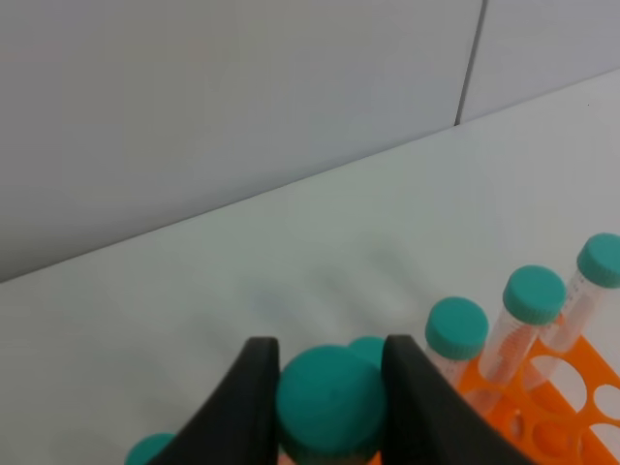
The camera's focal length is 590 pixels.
From where this photo was taken, how far away is the test tube at 329,411?
About 102 mm
how far apart the test tube at 329,411 and the surface at 546,244
About 320 mm
What's the distance to the surface at 546,244 from the camera position?
About 385 mm
Camera distance of the surface at 594,340?
About 339 mm
Need the farther of the surface at 567,357 and the surface at 356,335 from the camera.
The surface at 356,335
For the log: distance between the surface at 406,357 and the surface at 187,309?
About 251 mm
The surface at 378,319 — depth?
About 341 mm
